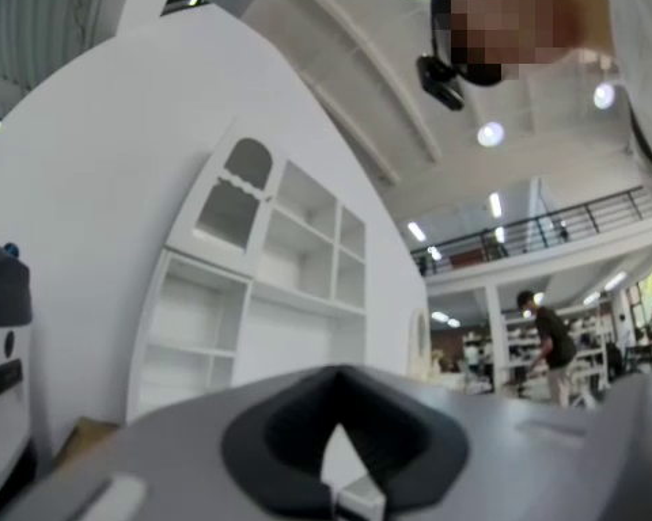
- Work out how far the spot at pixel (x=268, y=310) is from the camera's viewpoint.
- 0.95 metres
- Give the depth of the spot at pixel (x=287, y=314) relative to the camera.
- 1.02 metres
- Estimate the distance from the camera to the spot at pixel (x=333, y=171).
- 1.67 metres
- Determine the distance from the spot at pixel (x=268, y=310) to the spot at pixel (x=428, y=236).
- 6.87 metres
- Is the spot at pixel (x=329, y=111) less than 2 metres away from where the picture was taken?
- no
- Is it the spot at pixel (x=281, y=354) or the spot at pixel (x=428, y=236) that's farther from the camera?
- the spot at pixel (x=428, y=236)
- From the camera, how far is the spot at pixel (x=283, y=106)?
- 1.39 metres
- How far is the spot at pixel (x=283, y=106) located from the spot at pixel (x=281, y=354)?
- 1.74 metres
